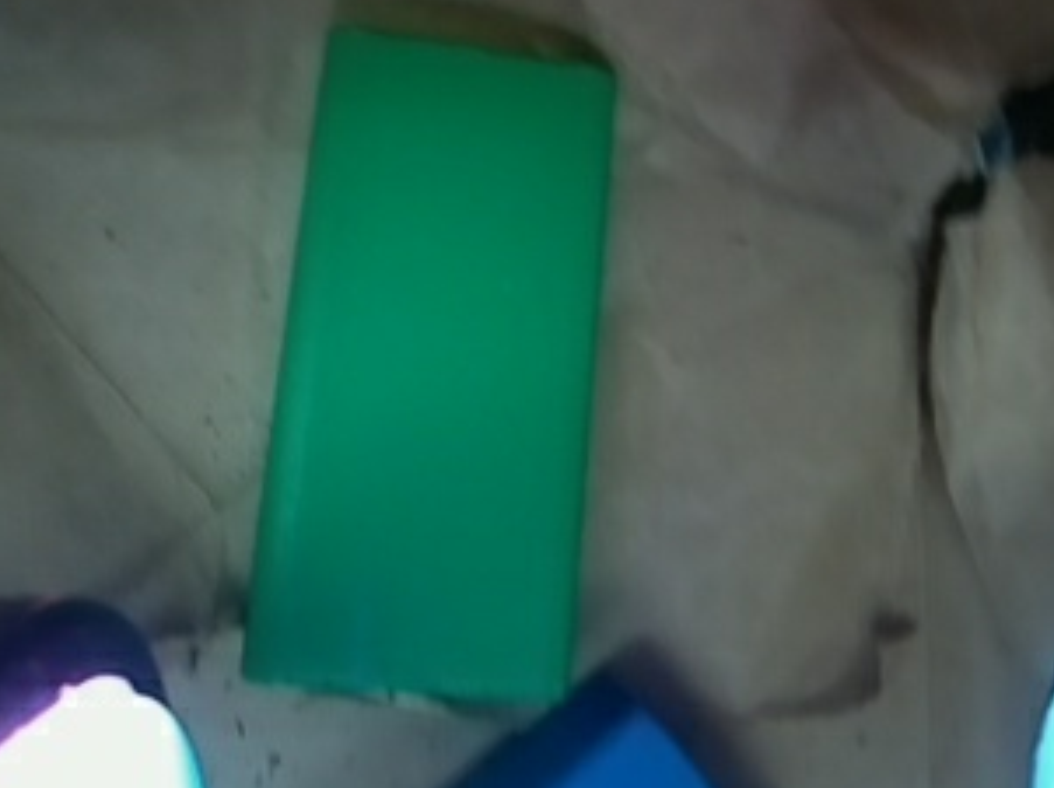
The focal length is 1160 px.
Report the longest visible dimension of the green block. 2.5 in.
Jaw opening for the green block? 1.2 in.
